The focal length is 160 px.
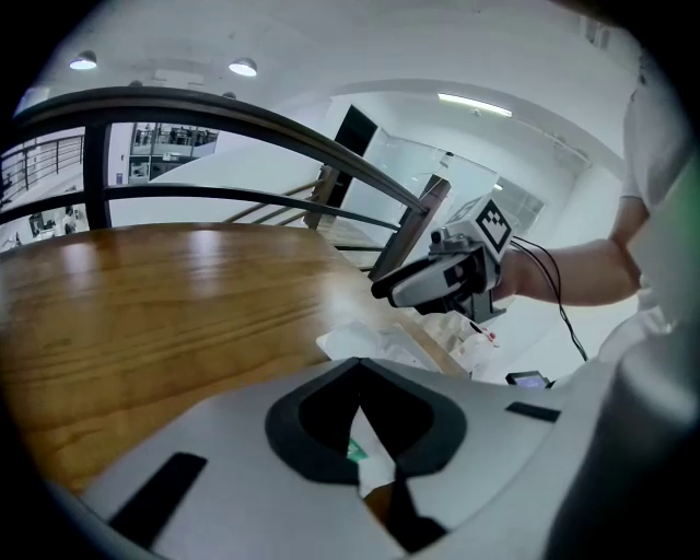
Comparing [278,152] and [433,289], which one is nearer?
[433,289]

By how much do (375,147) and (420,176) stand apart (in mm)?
1299

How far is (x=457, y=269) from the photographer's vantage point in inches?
6.53

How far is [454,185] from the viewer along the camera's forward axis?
2.533 m

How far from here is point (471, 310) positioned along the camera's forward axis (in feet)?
0.633

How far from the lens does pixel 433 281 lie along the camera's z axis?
16.4 centimetres

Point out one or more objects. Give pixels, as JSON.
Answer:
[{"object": "dark curved railing", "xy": [273, 127]}, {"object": "pack", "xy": [353, 448]}]

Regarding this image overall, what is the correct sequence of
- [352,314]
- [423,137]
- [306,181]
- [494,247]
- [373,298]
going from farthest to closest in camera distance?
[423,137]
[306,181]
[373,298]
[352,314]
[494,247]

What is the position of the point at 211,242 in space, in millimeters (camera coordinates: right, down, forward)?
(-280, -76, 266)

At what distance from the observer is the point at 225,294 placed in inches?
7.91

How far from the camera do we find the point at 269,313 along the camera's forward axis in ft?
0.706

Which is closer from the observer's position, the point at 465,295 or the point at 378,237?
the point at 465,295

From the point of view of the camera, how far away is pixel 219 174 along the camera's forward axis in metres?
1.178

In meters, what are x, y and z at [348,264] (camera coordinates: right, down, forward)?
(-0.012, -0.044, 0.445)

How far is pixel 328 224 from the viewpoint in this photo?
3.246m

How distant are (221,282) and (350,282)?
0.825 ft

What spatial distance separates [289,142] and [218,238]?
32.8 cm

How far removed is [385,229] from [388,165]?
1.512 metres
